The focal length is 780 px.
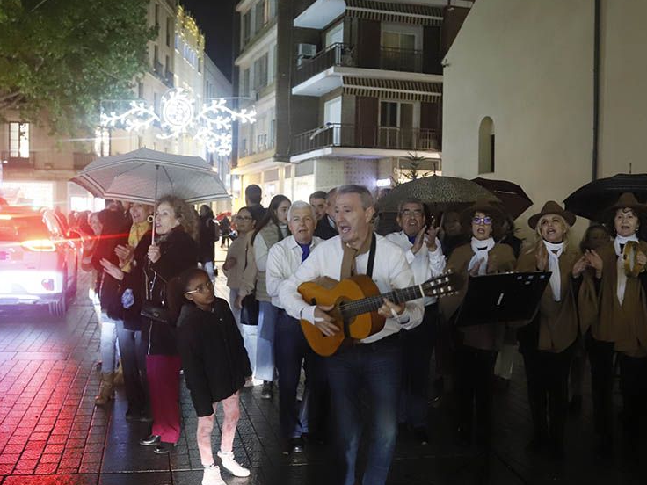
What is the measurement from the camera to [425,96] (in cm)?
3351

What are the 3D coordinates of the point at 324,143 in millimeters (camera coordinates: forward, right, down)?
(34101, 42, -4278)

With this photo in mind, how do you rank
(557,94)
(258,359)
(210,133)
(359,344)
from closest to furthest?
(359,344) → (258,359) → (557,94) → (210,133)

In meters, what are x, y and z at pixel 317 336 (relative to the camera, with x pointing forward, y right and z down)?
(4.75, -0.04, 0.58)

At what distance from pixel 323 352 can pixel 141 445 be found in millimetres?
2340

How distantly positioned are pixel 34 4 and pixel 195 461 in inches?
958

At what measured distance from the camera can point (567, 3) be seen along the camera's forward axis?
15.5 metres

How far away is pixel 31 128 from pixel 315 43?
17.8m

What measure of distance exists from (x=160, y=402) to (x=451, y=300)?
103 inches

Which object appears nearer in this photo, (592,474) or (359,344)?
(359,344)

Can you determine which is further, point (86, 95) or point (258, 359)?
point (86, 95)

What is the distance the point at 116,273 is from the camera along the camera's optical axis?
6852mm

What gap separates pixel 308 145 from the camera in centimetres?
3602

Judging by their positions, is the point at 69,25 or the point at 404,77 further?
the point at 404,77

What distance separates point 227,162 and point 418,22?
33.8 m

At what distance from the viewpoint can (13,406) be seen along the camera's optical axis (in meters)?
7.26

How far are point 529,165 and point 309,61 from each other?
1983 cm

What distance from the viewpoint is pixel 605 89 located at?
14246mm

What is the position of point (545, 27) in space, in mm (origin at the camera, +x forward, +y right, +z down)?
(16243, 4497, -4352)

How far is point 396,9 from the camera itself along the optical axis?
3251 centimetres

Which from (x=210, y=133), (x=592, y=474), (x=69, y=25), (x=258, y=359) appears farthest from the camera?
(x=210, y=133)

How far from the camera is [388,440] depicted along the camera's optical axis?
481cm

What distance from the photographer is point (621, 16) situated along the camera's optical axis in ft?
45.3
